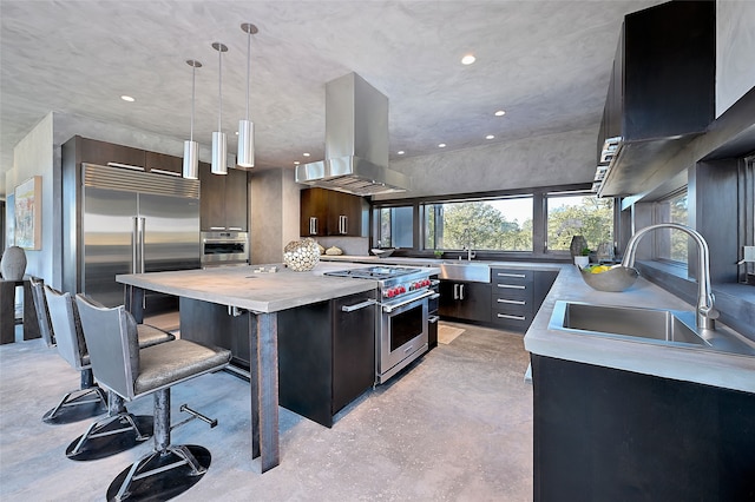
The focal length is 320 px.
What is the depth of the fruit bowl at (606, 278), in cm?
192.6
